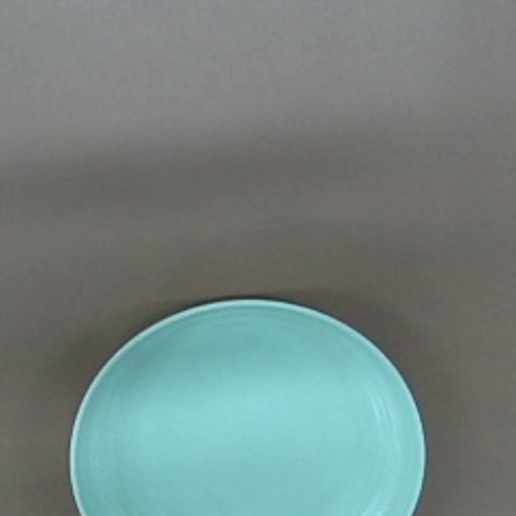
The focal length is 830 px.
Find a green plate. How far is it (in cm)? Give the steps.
Pixel: (247, 452)
Edges: (71, 457), (425, 457)
Size in pixels = 425 - 71 = 354 px
Actual size ≈ 19.7 cm
Distance from the camera = focal length × actual size / size in pixels = 830 × 19.7 / 354 = 46.2 cm
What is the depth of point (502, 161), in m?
0.441
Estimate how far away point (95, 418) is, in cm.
46.1
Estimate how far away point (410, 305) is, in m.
0.464
